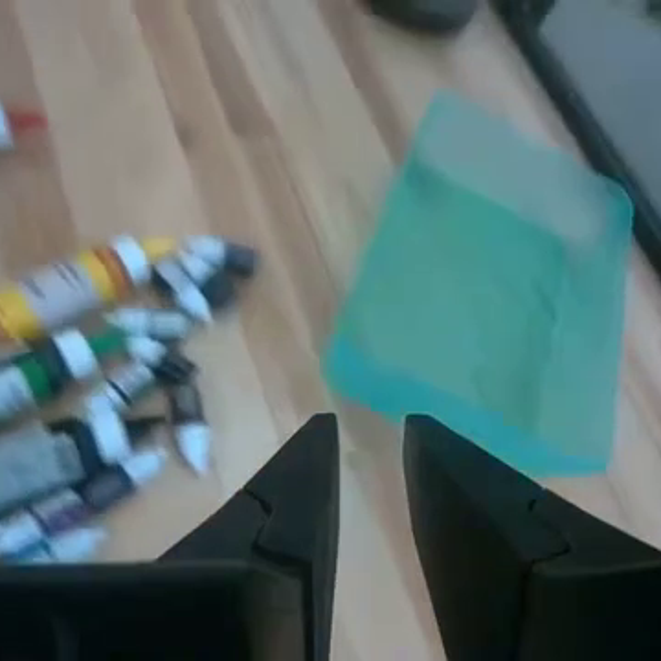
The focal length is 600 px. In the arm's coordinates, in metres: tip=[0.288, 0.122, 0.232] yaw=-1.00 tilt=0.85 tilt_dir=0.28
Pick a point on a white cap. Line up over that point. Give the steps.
White cap: at (191, 434)
Where the gripper would land: (193, 554)
Error right in the picture ≈ -0.008 m
Error up in the picture ≈ 0.063 m
Picture right, in the arm's axes = (cos(yaw), sin(yaw)) = (cos(-1.00), sin(-1.00)) = (0.540, -0.841)
Picture up, in the arm's axes = (-sin(yaw), cos(yaw)) = (0.841, 0.540)
Move = error right × picture right + error up × picture up = -0.008 × (0.540, -0.841) + 0.063 × (0.841, 0.540) = (0.049, 0.041) m
New position = tip + move = (0.288, 0.122) + (0.049, 0.041) = (0.337, 0.163) m
Distance to move = √(0.049² + 0.041²) = 0.064 m
Already lined up (within 0.02 m)? 0.064 ≥ 0.02, so no
